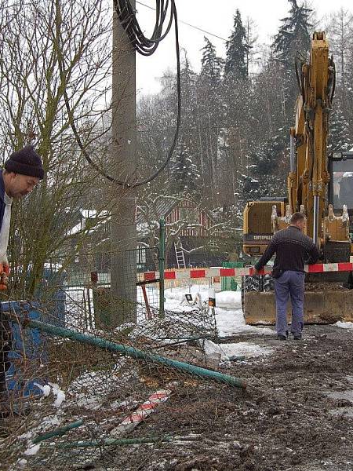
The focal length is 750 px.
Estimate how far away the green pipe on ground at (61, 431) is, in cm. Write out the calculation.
Edges: (32, 442), (84, 422)
True span: about 32.6 cm
Span in pixels = sqrt((84 - 32)^2 + (442 - 422)^2) = 56 px
Depth = focal length * true span / span in pixels = 750 * 32.6 / 56 = 436.6 cm
